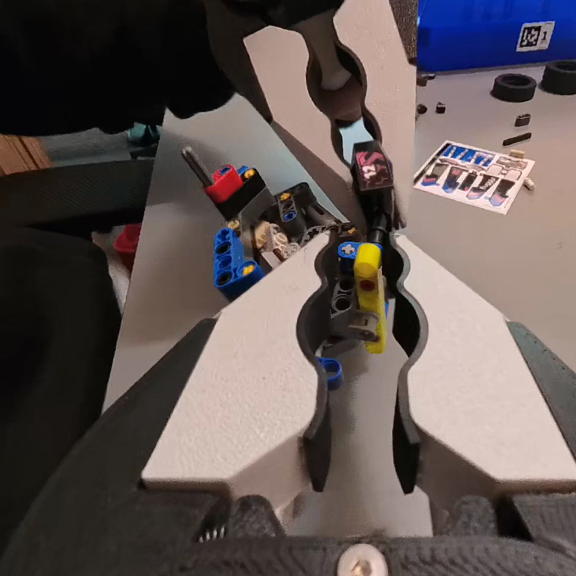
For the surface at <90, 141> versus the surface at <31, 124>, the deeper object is the surface at <90, 141>.
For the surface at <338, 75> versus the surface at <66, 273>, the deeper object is the surface at <66, 273>.
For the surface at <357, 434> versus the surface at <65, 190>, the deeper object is the surface at <65, 190>.
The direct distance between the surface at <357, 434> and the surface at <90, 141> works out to 2197 millimetres.
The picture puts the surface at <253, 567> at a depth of 53 millimetres.
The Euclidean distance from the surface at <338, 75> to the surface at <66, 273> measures 206 millimetres.
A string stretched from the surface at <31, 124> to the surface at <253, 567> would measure 383 millimetres.
